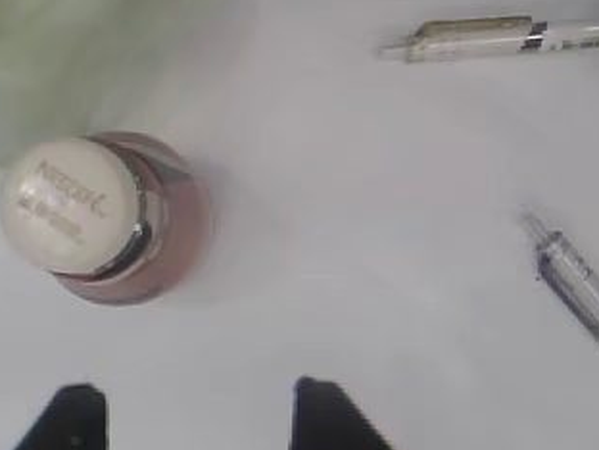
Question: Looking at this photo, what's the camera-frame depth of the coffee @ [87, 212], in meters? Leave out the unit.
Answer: 0.212

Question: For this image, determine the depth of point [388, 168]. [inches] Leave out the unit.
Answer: 15.0

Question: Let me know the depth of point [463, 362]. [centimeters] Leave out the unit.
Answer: 38.0

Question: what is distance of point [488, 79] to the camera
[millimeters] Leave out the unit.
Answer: 384

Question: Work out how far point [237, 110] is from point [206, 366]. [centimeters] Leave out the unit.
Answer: 10.3

